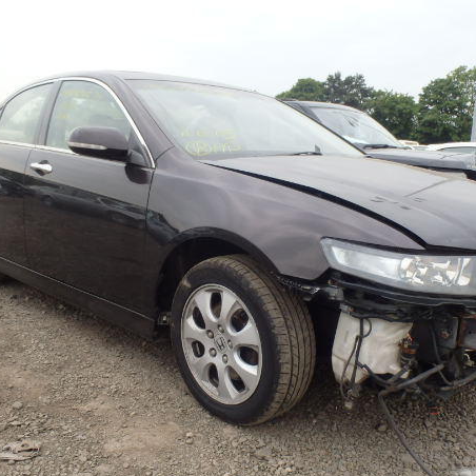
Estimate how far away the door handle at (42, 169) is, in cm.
280.1
